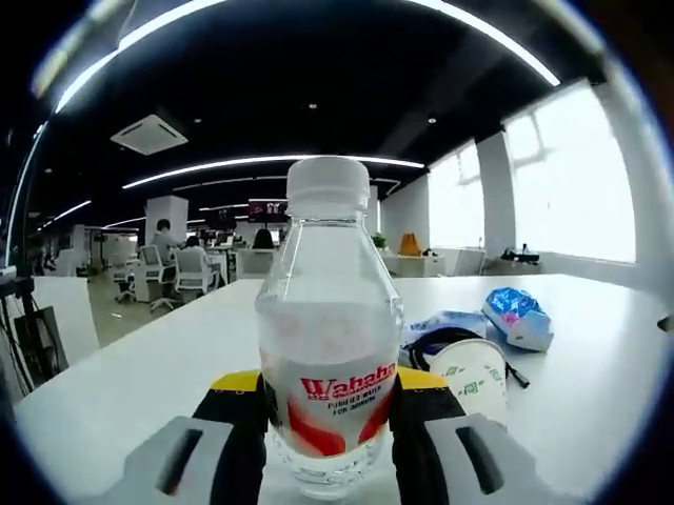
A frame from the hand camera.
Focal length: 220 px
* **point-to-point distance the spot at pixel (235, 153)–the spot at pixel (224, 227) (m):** 1.620
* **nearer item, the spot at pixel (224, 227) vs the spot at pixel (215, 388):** spot at pixel (215, 388)
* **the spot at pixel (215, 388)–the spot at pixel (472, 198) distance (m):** 4.098
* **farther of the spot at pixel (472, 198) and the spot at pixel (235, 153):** spot at pixel (235, 153)
